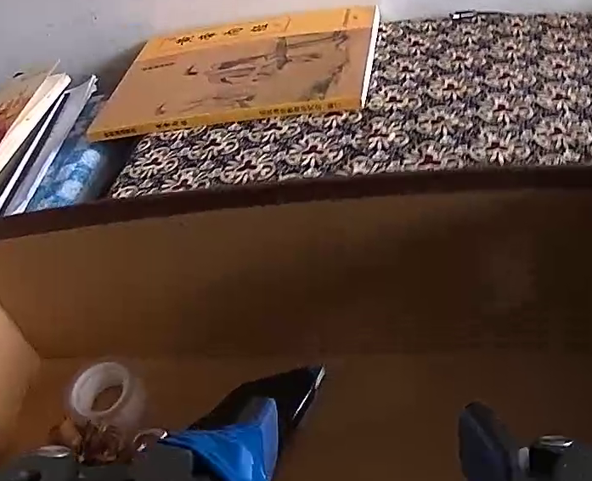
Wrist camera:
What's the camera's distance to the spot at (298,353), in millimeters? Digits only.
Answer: 315
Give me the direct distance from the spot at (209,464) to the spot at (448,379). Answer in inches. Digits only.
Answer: 8.5
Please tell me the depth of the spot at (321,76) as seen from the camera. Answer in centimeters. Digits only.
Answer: 51.2
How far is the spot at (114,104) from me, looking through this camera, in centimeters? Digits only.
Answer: 56.9
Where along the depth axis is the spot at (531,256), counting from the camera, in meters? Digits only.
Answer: 0.251
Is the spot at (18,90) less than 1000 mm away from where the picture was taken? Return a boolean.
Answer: true
